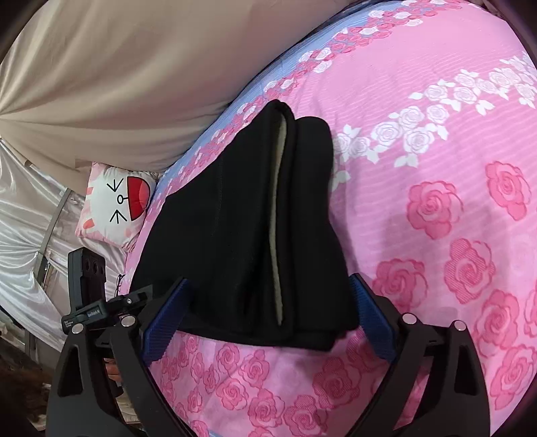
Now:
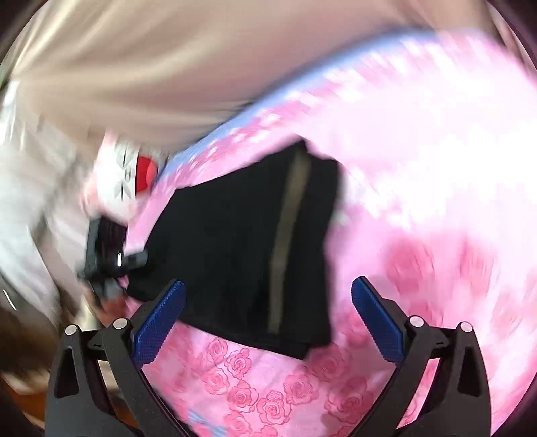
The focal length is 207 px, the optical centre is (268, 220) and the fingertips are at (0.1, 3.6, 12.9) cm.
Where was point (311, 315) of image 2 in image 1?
[332, 292]
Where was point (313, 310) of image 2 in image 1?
[332, 285]
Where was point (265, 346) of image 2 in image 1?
[281, 342]
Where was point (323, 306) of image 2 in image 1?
[342, 276]
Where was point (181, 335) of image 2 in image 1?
[190, 348]
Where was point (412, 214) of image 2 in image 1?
[420, 153]
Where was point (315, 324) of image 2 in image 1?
[337, 304]
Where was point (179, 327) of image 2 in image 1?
[187, 339]
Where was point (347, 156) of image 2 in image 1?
[333, 117]
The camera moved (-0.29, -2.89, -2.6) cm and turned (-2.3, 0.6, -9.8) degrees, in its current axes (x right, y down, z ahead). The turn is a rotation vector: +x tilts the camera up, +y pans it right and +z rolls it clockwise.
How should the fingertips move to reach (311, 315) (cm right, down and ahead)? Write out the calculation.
Same point in image 1: (332, 292)
Lens distortion: too large to triangulate
Estimated depth ~ 14.4 cm
Right of the camera ~ 3.3 cm
Down from the camera ~ 7.3 cm
Offset = (right, down, depth) - fingertips = (3.3, 7.3, 14.4) - (0.1, 3.6, 12.9) = (3.2, 3.7, 1.5) cm
If I closed now, would that point be between the fingertips? no
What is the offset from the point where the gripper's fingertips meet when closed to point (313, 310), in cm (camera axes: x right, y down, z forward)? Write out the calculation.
Same point in image 1: (332, 285)
Lens distortion: too large to triangulate
Estimated depth ~ 14.6 cm
Right of the camera ~ 3.5 cm
Down from the camera ~ 7.0 cm
Offset = (right, down, depth) - fingertips = (3.5, 7.0, 14.6) - (0.1, 3.6, 12.9) = (3.4, 3.4, 1.7) cm
If I closed now, would that point be between the fingertips? no
